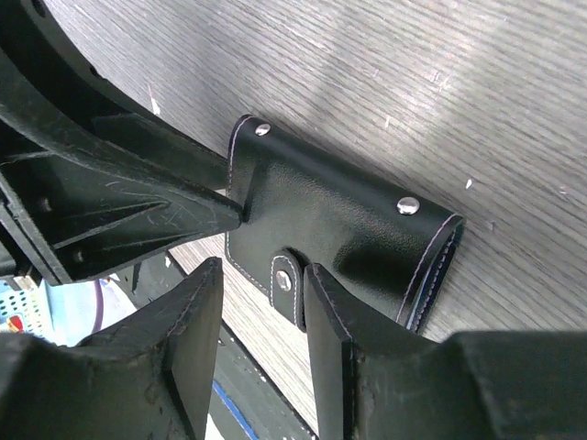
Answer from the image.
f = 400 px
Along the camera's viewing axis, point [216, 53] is 194 millimeters out.
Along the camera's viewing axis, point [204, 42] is 198 millimeters out.
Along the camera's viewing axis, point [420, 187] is 140 millimeters out.
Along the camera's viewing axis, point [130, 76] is 261 millimeters out.
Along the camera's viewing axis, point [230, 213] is 174 millimeters out.
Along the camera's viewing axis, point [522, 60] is 110 millimeters out.
